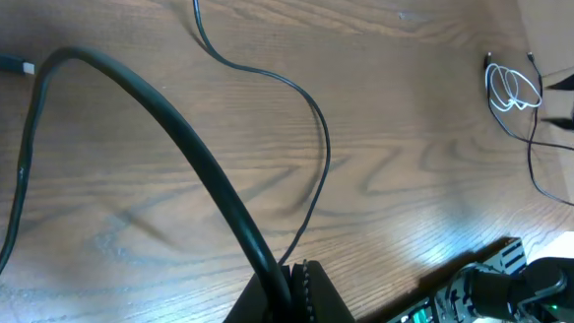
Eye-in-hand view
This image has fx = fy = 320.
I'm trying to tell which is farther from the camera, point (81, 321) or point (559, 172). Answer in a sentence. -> Of point (81, 321) and point (559, 172), the more remote from the camera is point (559, 172).
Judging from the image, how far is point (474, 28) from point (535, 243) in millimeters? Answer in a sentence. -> In the real scene, point (474, 28) and point (535, 243) are separated by 478 millimeters, point to point.
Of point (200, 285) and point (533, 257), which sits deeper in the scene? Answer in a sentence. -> Between point (200, 285) and point (533, 257), the object deeper in the scene is point (533, 257).
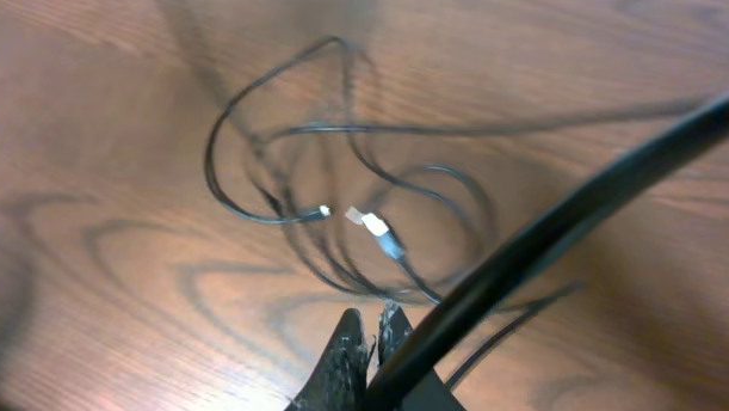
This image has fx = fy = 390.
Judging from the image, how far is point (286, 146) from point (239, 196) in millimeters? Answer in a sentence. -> In the real scene, point (286, 146) and point (239, 196) are separated by 73 millimeters, point to point.
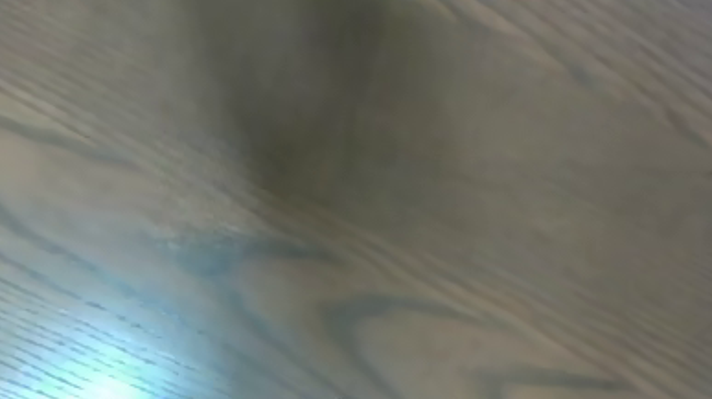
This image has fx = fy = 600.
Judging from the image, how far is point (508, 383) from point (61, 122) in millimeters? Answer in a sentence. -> In the real scene, point (508, 383) and point (61, 122) are separated by 328 millimeters, point to point.
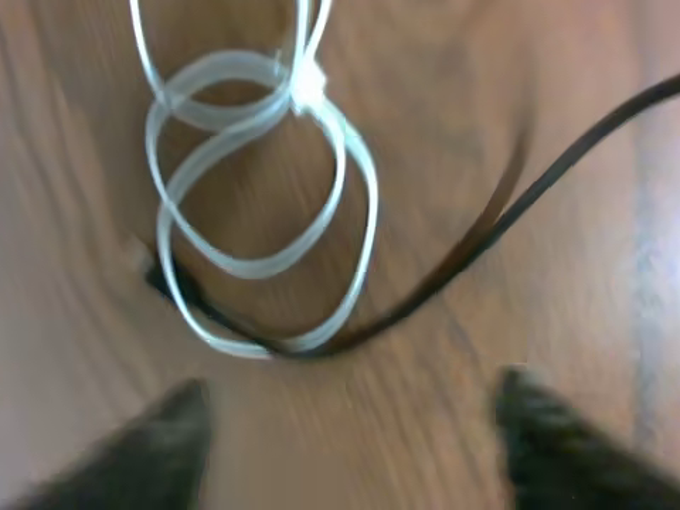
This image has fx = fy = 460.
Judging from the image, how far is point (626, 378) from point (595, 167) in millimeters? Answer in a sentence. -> In the real scene, point (626, 378) and point (595, 167) are separated by 75 millimeters, point to point.
